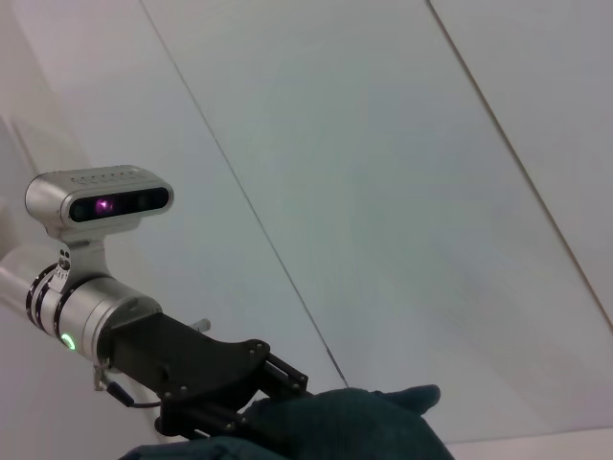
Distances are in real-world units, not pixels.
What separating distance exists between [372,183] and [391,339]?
0.180 meters

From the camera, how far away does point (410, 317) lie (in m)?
0.613

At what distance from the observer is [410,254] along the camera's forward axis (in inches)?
23.00

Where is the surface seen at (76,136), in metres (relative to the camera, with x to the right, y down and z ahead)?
(-0.440, -0.178, 1.087)

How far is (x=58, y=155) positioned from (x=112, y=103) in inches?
13.56

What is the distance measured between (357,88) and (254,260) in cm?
30.6

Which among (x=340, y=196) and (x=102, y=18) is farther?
(x=102, y=18)

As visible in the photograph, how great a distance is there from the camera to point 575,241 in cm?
47.1

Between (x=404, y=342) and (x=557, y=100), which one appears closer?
(x=557, y=100)

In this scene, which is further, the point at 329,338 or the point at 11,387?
the point at 11,387

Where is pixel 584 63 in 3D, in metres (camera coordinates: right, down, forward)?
(0.195, -0.121, 0.421)

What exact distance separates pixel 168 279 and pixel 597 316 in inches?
27.44

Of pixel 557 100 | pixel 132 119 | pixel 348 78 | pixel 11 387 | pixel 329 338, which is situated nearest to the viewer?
pixel 557 100

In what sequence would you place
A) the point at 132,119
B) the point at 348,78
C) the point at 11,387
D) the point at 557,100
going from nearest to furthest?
the point at 557,100, the point at 348,78, the point at 132,119, the point at 11,387

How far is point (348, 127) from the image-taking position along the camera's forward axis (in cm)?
58.8

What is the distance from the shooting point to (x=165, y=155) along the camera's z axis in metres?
0.864

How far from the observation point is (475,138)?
0.494m

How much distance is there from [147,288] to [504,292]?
72.4 centimetres

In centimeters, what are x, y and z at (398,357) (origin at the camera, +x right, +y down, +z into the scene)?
(9.5, 14.0, 64.5)

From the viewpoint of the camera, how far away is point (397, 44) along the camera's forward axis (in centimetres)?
51.6

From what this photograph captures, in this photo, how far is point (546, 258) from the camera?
1.607 ft

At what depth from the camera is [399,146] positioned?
21.65 inches

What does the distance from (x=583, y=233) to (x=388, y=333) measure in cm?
24.8
